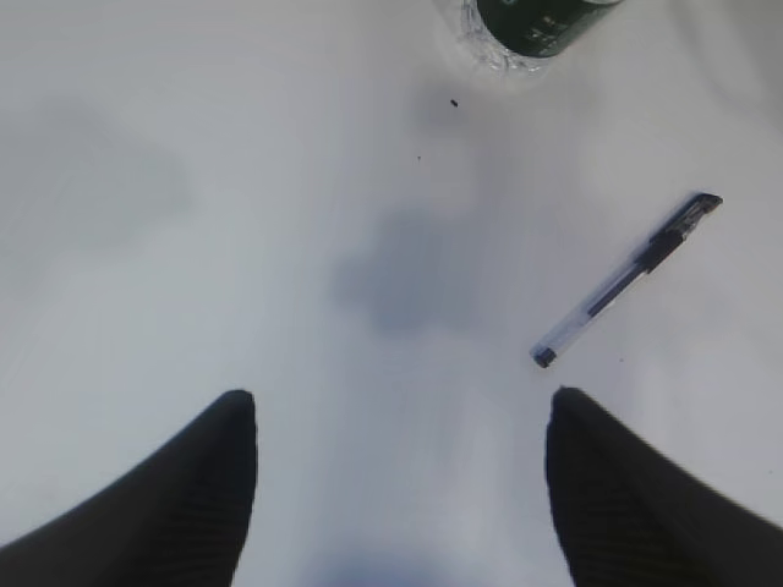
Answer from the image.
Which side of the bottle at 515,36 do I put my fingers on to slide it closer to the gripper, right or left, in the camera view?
right
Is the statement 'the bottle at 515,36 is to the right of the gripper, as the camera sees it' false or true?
true
